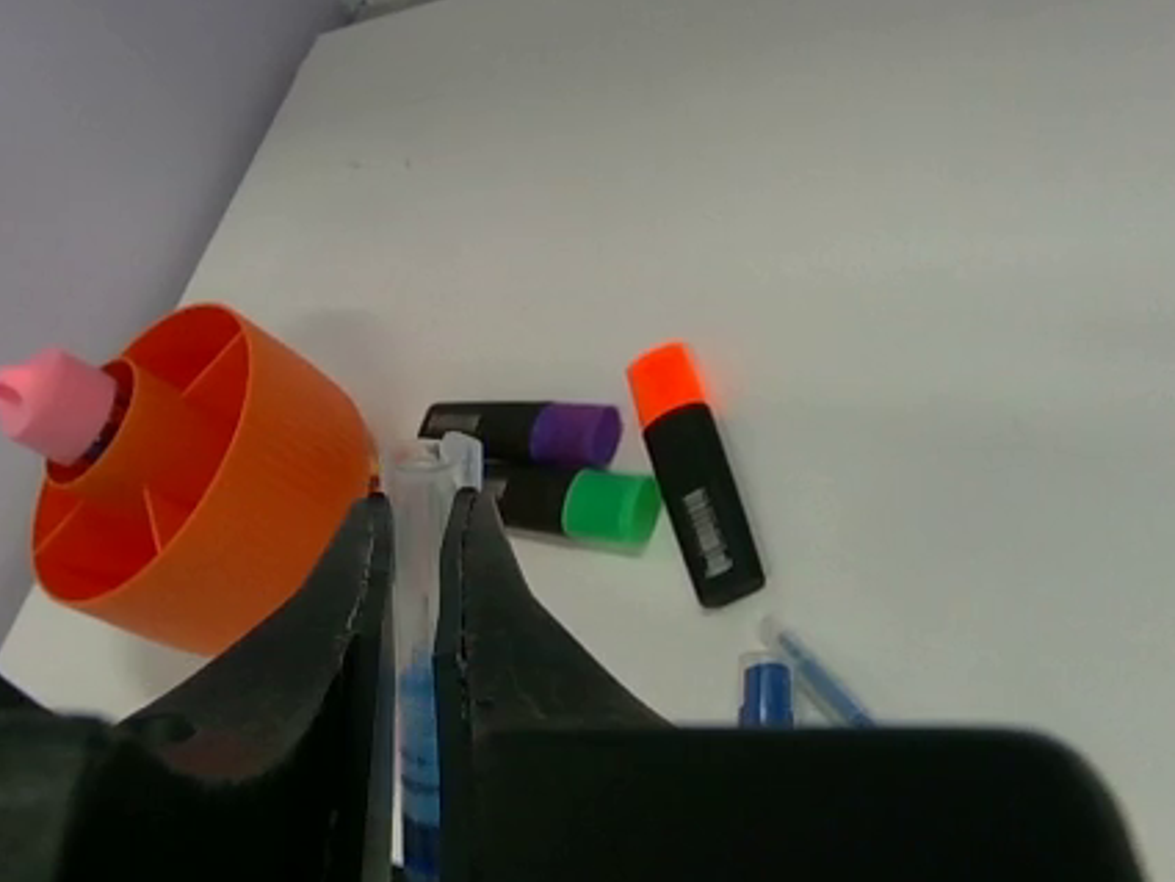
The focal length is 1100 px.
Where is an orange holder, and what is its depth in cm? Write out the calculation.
Location: (241, 515)
Opposite edges: (104, 618), (289, 352)
Apparent size = √((289 - 104)² + (618 - 352)²) = 324 px
Physical size ≈ 13.3 cm
Distance from the camera = focal length · physical size / apparent size = 1100 · 13.3 / 324 = 45.2 cm
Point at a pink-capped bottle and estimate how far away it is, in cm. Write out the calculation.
Location: (53, 396)
Opposite edges: (39, 454), (72, 354)
Apparent size = √((72 - 39)² + (454 - 354)²) = 105 px
Physical size ≈ 4.2 cm
Distance from the camera = focal length · physical size / apparent size = 1100 · 4.2 / 105 = 44.0 cm
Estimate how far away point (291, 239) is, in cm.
68.2
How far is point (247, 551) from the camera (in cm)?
44.1
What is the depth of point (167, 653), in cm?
55.2
